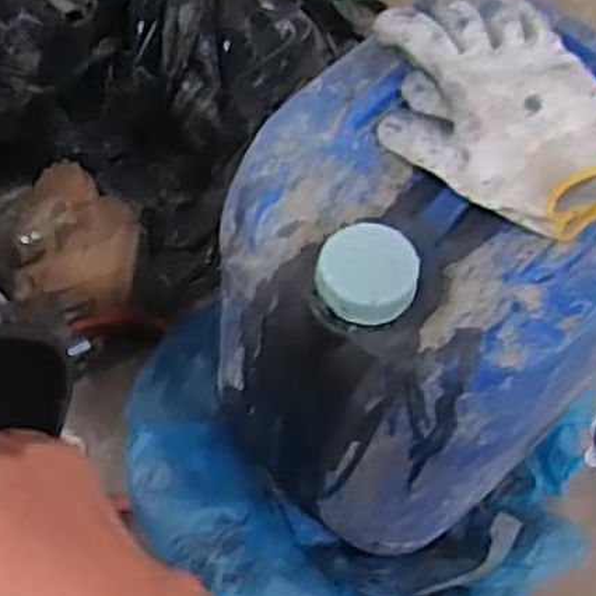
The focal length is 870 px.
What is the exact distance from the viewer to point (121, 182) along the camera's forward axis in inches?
39.31

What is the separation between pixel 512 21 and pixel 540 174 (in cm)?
11.2

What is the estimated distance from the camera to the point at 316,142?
59.6 centimetres

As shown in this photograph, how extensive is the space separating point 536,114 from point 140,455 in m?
0.444

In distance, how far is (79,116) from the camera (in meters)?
0.947

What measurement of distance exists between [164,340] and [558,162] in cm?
45.3

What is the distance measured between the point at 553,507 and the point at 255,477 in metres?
0.300

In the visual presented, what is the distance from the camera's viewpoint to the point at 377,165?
1.989 ft

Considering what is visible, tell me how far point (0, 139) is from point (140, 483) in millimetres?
406

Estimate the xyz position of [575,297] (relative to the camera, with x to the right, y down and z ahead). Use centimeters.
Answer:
(16.4, 0.3, 54.9)

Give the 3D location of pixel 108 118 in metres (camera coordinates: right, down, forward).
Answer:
(-0.213, -0.196, 0.982)

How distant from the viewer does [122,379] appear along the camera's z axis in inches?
36.00

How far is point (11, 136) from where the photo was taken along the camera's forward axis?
0.919 m

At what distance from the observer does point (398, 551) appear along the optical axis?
777 mm

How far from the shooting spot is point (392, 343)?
563 mm

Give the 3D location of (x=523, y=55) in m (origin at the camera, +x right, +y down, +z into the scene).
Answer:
(0.142, -0.152, 0.609)

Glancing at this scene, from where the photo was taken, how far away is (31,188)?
0.979 m

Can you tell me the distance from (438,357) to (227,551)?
0.319 meters
